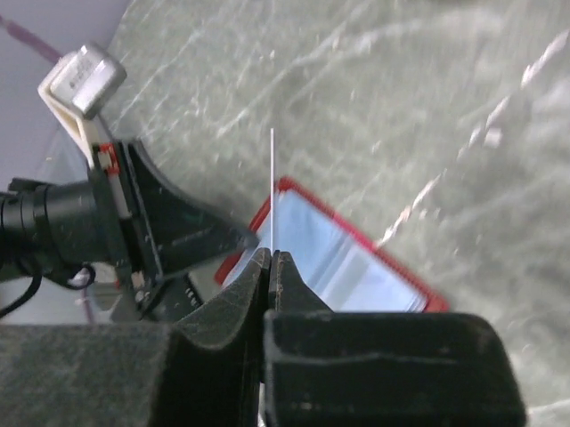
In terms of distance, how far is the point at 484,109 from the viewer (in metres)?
0.227

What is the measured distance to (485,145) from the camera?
225 millimetres

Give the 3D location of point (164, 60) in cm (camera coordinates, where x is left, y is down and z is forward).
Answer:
(14.4, -18.2, 45.9)

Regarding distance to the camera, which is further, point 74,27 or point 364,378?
point 74,27

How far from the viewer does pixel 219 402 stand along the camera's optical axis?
54 mm

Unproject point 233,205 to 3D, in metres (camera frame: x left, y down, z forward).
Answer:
(0.046, -0.007, 0.353)

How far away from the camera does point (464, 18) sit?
24.2 cm

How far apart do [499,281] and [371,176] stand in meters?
0.104

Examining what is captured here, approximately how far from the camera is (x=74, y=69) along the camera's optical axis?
0.765 feet

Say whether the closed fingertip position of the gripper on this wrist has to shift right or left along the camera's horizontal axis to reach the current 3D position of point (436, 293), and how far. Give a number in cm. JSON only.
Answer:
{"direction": "right", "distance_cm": 9.5}

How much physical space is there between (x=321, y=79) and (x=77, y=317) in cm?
43.1

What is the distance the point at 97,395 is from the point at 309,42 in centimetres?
33.2

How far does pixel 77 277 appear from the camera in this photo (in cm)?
27.9

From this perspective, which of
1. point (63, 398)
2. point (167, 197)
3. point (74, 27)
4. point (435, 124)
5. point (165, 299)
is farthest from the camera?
point (74, 27)

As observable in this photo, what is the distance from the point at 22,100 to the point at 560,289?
675 mm

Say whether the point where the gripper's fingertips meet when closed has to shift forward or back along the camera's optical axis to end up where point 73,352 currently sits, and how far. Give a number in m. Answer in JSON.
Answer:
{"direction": "back", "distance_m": 0.117}

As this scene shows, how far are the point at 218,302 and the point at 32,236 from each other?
8.14 inches

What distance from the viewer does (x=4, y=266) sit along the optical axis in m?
0.238

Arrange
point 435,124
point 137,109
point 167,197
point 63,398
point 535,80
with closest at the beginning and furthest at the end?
point 63,398, point 535,80, point 435,124, point 167,197, point 137,109

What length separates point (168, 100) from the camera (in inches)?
17.37

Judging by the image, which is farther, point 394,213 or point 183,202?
point 183,202

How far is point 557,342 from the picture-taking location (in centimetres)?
19.2

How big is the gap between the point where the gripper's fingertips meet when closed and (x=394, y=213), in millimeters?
132

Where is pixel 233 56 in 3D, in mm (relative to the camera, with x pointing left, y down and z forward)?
(50, -155, 379)

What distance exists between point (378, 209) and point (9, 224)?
0.236 m

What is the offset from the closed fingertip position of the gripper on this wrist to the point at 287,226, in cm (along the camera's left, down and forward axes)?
(-0.6, -0.8, 16.1)

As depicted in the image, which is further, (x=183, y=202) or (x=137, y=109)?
(x=137, y=109)
